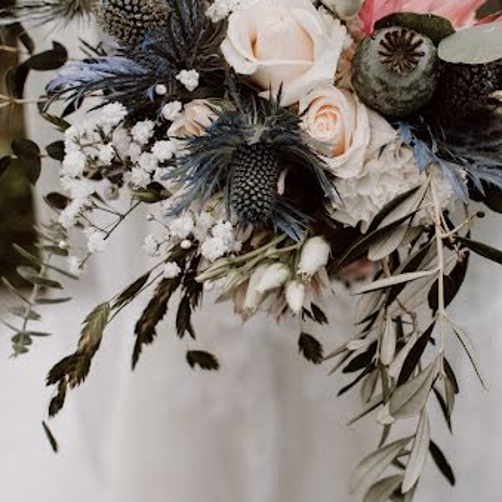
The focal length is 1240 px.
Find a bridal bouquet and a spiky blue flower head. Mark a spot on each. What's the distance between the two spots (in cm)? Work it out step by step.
Bridal bouquet: at (293, 119), depth ≈ 55.1 cm
Spiky blue flower head: at (251, 163), depth ≈ 55.1 cm
Difference across the image ≈ 2.8 cm
Depth difference = 55.1 - 55.1 = 0.0 cm
Straight-line distance = √(difference across the image² + depth difference²) = √(2.8² + 0.0²) = 2.8 cm
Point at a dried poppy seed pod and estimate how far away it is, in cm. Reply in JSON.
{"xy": [396, 71], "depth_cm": 54.9}
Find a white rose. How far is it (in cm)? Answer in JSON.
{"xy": [283, 45], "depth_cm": 55.0}
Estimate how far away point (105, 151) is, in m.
0.58
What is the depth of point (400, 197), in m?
0.56
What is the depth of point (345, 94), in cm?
57.1
